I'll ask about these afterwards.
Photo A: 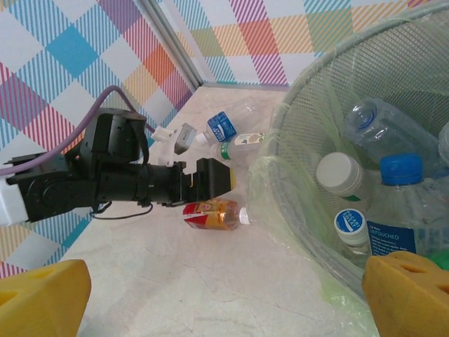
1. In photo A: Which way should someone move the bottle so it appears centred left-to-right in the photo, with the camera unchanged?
left
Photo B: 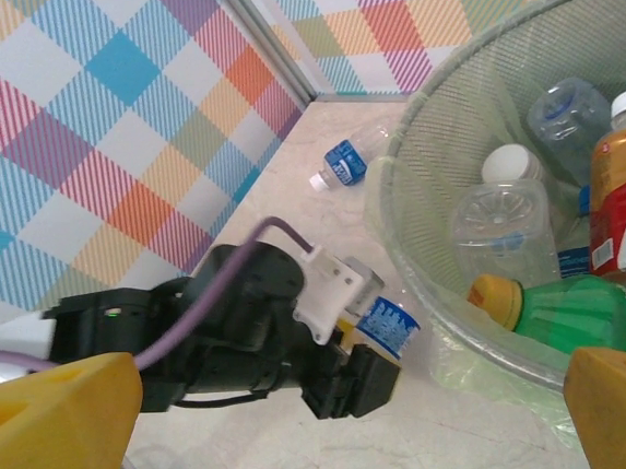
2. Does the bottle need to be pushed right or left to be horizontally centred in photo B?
left
